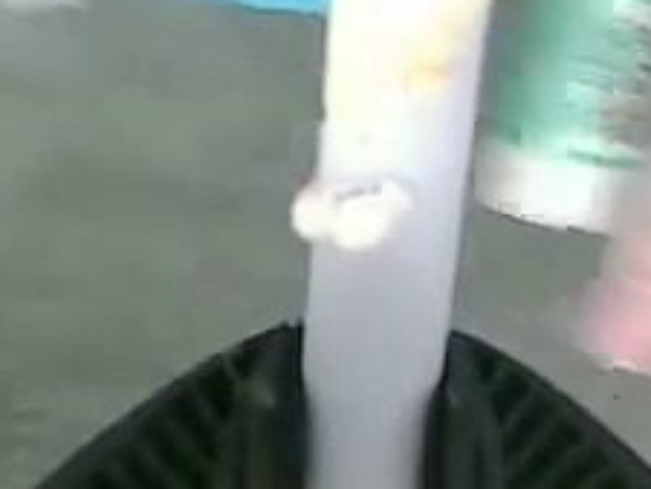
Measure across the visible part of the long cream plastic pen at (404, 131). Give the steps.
Physical span ≈ 1.3 cm
Endpoints: (323, 123), (473, 139)
Span in the image = √((473 - 323)² + (139 - 123)²) = 151 px
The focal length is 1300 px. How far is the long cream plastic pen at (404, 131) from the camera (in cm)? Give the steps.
Distance from the camera = focal length · physical span / span in the image = 1300 · 1.3 / 151 = 11.2 cm
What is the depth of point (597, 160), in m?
0.234
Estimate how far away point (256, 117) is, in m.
0.237
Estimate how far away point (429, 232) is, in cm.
11.8
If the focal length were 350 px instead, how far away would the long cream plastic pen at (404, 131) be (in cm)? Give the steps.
Distance from the camera = focal length · physical span / span in the image = 350 · 1.3 / 151 = 3.0 cm
